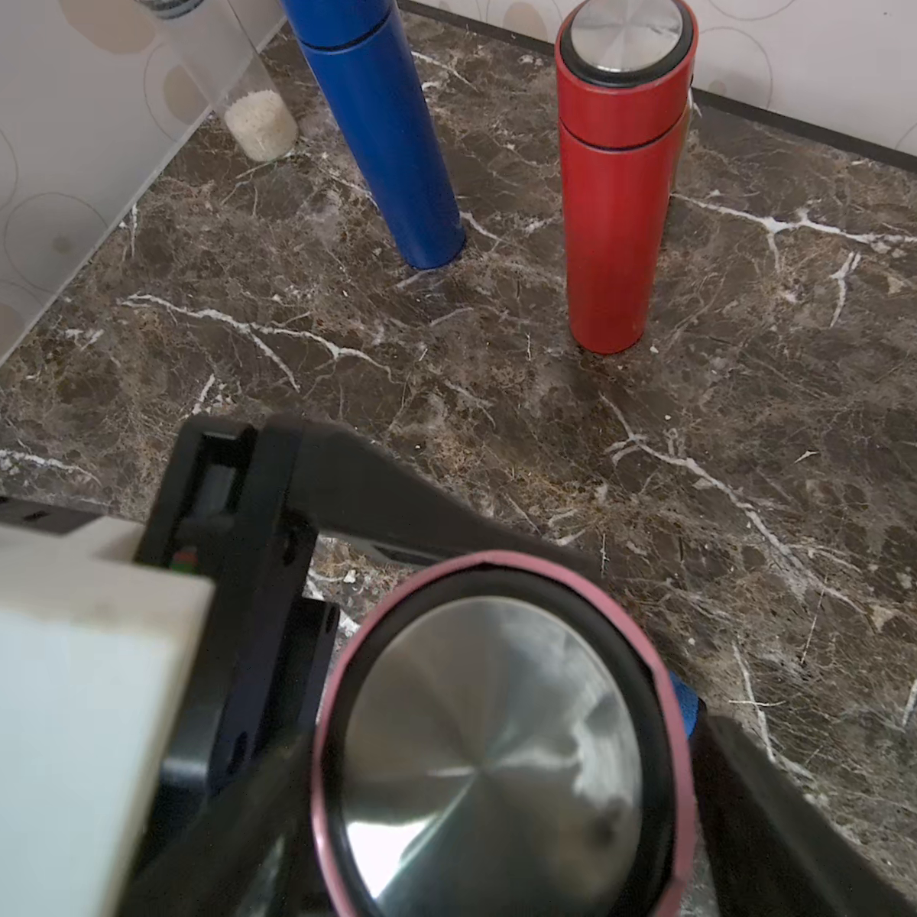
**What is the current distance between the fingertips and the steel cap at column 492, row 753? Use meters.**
approx 0.017 m

